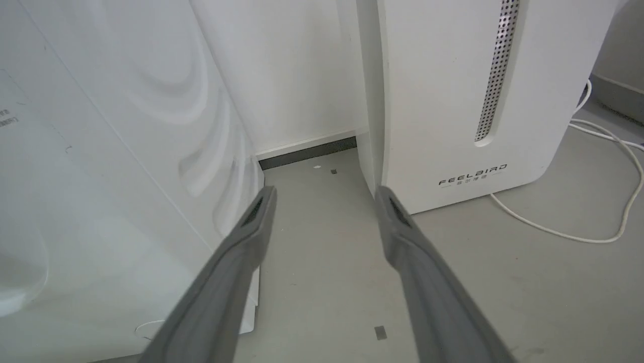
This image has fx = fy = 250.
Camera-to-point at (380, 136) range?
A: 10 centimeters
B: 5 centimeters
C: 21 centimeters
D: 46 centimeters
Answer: D
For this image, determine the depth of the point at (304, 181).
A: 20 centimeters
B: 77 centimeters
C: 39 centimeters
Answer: B
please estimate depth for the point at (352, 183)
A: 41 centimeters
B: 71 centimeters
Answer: B
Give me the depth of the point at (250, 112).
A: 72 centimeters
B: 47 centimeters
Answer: A
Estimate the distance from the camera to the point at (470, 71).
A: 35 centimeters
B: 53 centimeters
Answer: A
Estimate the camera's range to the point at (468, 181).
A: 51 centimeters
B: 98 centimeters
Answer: A
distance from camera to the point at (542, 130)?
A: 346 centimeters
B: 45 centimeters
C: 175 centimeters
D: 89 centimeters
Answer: B
